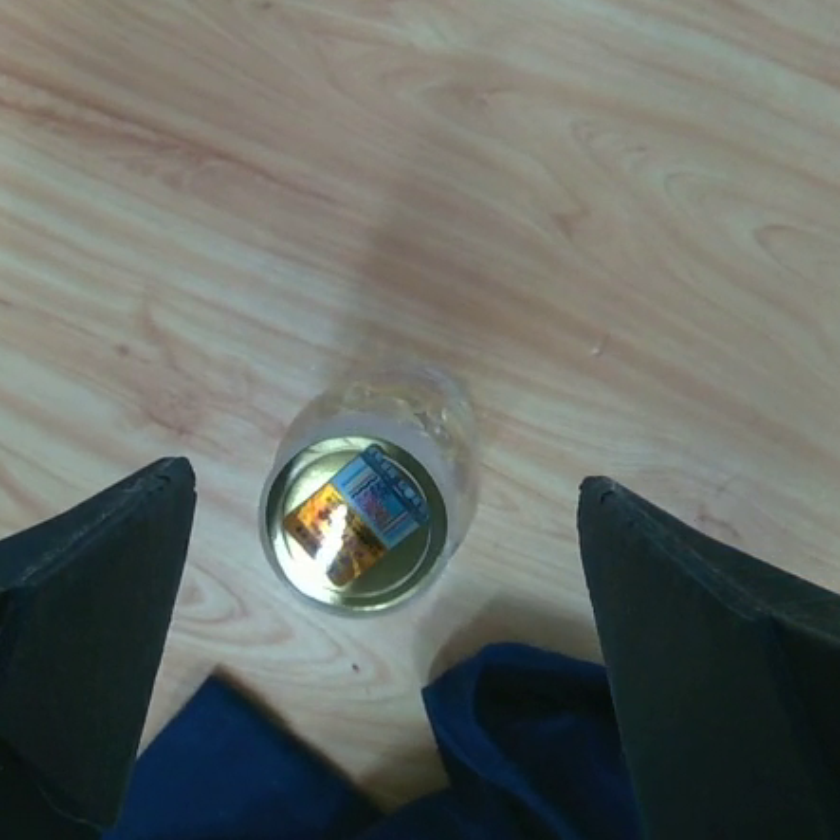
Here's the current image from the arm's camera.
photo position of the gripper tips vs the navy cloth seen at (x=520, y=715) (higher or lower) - higher
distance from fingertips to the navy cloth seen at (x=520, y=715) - 4.5 inches
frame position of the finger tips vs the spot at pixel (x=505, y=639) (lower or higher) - higher
